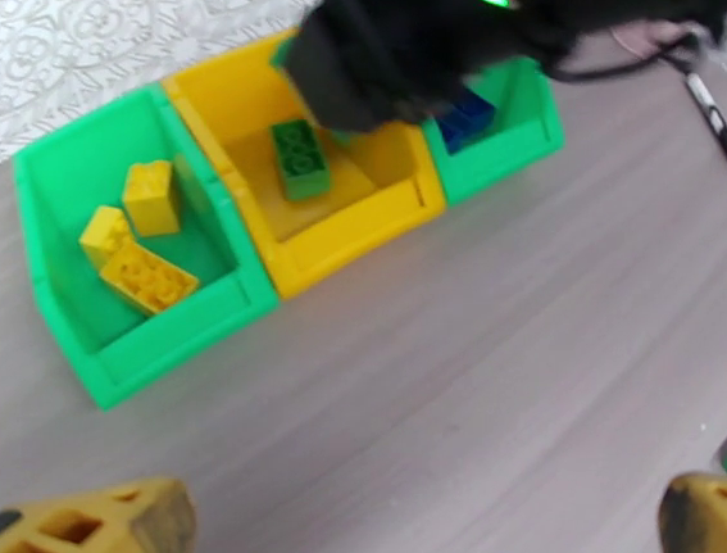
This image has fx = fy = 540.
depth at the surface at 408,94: 19.3 cm
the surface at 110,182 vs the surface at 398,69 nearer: The surface at 398,69
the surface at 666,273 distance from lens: 34.1 cm
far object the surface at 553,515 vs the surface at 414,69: The surface at 553,515
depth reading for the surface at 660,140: 43.0 cm
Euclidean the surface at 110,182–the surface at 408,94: 25.9 cm
